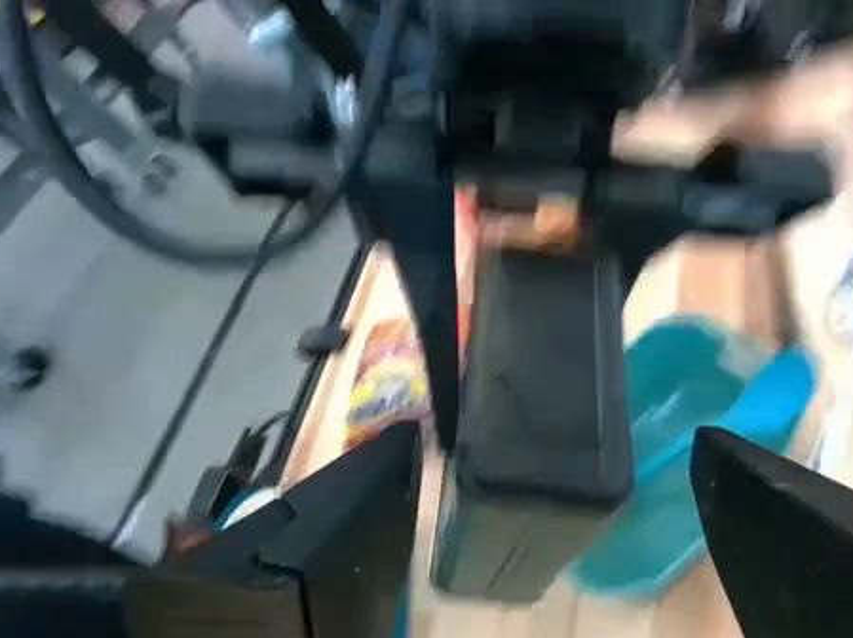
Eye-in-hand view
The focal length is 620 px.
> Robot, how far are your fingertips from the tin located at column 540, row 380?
13 mm.
